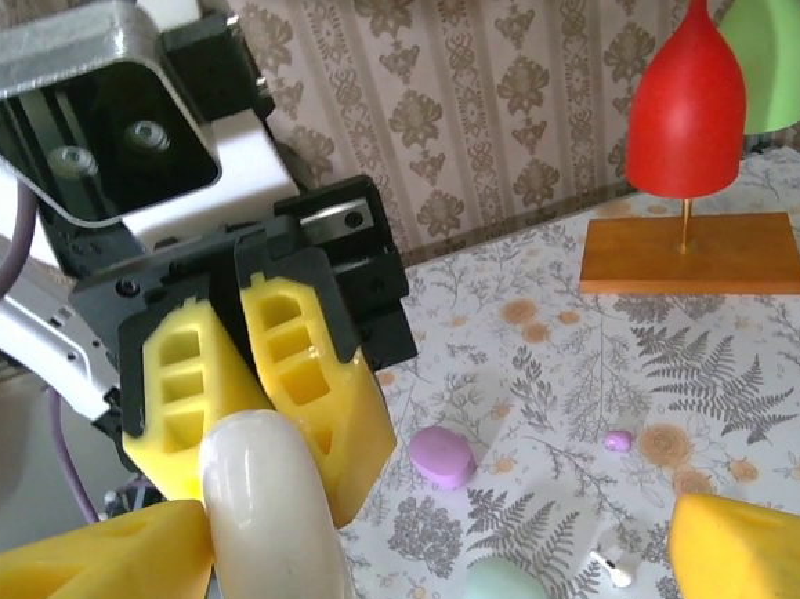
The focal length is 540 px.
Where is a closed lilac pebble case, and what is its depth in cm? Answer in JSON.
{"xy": [442, 456], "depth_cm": 44.5}
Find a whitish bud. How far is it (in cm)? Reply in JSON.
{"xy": [612, 566], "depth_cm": 36.3}
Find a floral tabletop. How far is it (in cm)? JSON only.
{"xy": [543, 348], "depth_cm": 54.6}
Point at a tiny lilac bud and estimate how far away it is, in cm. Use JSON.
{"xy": [618, 440], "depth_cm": 43.4}
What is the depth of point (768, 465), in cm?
40.0
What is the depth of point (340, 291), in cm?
14.6
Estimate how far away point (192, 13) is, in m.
0.13
